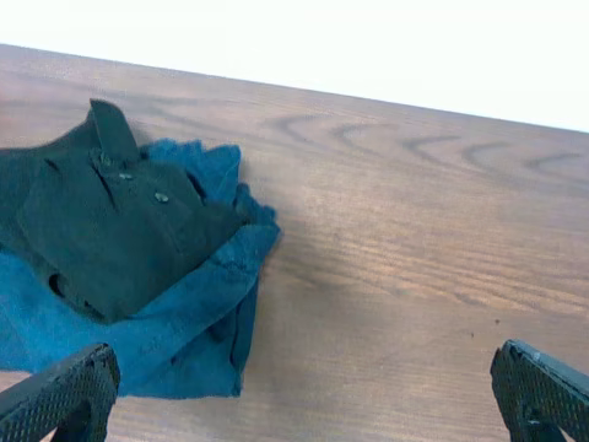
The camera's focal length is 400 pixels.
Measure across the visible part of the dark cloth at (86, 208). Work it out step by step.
Real span ≈ 18.2 cm
Endpoints: (18, 149), (173, 283)
Apparent span = √((173 - 18)² + (283 - 149)²) = 205 px
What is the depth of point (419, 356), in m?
0.427
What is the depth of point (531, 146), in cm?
63.8
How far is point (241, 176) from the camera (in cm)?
52.8
